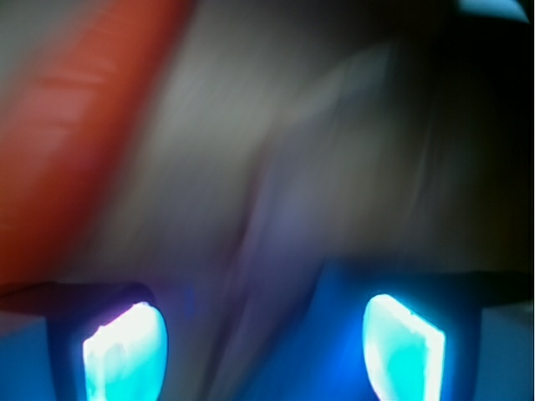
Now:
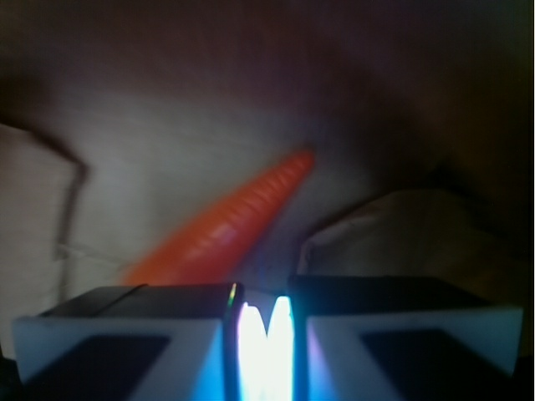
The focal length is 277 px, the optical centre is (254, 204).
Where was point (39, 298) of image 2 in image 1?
out of view
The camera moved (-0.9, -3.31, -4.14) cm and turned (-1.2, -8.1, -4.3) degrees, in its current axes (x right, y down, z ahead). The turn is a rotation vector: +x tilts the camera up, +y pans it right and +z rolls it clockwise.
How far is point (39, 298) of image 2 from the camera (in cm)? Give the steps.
Same point in image 1: out of view, so can't triangulate
Depth: about 11.8 cm
